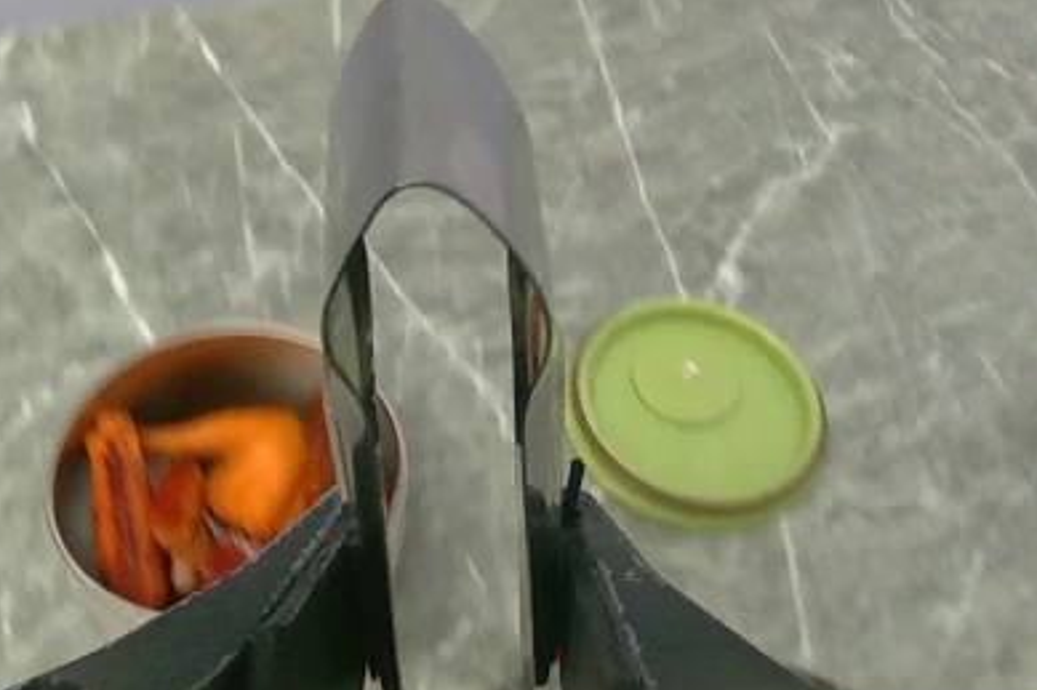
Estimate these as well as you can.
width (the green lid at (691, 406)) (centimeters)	10
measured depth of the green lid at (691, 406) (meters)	0.44
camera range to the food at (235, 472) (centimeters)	37
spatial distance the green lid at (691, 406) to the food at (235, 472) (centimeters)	19
